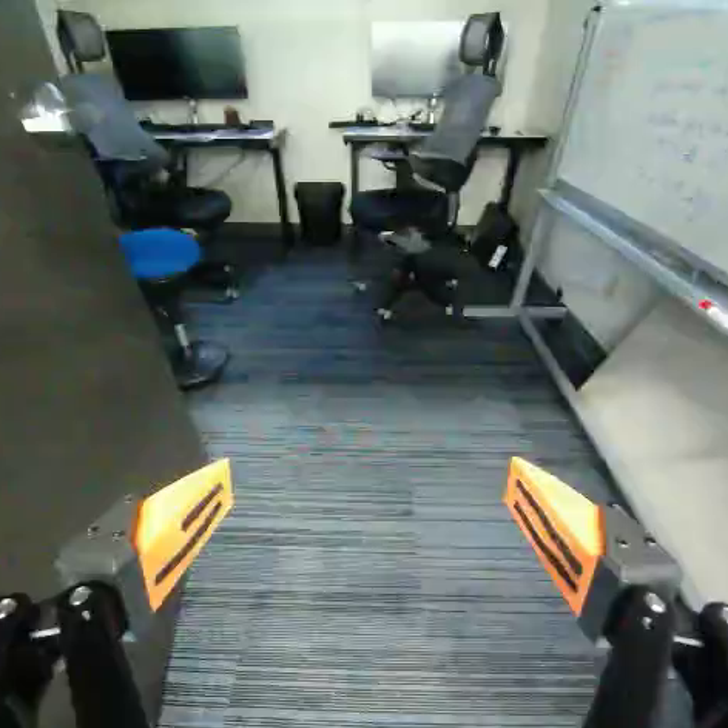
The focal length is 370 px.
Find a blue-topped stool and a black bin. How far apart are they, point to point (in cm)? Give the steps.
Blue-topped stool: pixel (159, 255), depth ≈ 126.9 cm
Black bin: pixel (321, 199), depth ≈ 270.8 cm
Gap in the image plane ≈ 100.3 cm
Depth gap = 270.8 − 126.9 = 143.9 cm
Total distance = √(gap in the image plane² + depth gap²) = √(100.3² + 143.9²) = 175.4 cm
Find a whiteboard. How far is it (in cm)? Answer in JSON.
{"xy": [705, 130], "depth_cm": 83.0}
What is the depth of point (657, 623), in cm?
9.8
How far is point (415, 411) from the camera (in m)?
1.504
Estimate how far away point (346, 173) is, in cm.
278.1
